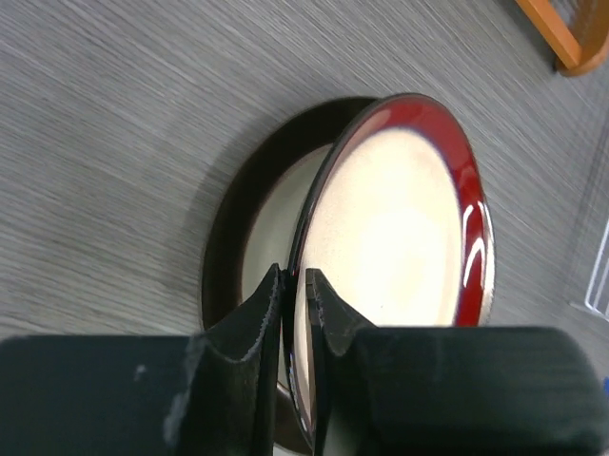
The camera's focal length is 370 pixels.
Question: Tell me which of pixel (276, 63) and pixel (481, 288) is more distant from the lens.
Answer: Pixel (481, 288).

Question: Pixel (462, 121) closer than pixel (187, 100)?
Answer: No.

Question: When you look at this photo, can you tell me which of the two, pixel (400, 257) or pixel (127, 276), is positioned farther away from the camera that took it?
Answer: Pixel (400, 257).

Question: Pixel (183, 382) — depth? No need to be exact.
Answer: ~34 mm.

